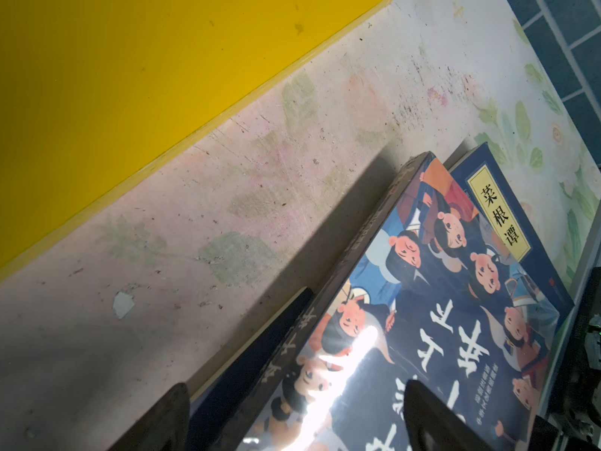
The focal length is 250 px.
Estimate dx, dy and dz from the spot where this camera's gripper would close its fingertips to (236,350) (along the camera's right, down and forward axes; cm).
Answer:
(-3.5, 1.0, 5.3)

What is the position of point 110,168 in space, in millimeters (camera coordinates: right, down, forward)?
(-98, -27, 130)

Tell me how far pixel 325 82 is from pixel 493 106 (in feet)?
0.731

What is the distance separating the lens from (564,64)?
1.353 ft

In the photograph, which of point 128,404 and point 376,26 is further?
point 376,26

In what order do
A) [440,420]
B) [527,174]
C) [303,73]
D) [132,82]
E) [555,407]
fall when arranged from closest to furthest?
[440,420] → [132,82] → [303,73] → [555,407] → [527,174]

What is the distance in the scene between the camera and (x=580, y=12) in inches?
14.90

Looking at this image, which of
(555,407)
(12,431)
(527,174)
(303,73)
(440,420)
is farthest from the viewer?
(527,174)

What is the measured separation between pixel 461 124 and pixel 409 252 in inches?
7.28

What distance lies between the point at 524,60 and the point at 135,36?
1.462ft

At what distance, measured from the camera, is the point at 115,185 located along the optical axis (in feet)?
0.426

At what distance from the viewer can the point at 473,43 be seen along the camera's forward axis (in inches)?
12.22

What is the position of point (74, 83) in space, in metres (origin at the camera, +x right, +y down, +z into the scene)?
(-0.113, -0.066, 0.130)

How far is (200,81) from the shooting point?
157 millimetres

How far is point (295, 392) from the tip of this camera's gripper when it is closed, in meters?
0.029

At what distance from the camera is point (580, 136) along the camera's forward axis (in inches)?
15.06

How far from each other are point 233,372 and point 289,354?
0.113ft

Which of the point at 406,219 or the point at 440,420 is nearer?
the point at 440,420

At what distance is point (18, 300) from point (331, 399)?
0.153 meters

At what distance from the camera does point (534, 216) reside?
29.9 centimetres

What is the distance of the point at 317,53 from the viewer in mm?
213

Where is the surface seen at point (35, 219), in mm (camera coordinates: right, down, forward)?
(-122, -2, 115)

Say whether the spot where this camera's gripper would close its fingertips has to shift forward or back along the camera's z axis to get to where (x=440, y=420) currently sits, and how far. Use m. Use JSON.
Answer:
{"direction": "back", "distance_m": 0.021}

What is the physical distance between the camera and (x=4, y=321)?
4.24 inches

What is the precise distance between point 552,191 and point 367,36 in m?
0.292

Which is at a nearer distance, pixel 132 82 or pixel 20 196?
pixel 20 196

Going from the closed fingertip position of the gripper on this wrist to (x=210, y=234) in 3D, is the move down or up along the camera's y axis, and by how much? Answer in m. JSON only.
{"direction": "up", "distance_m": 0.052}
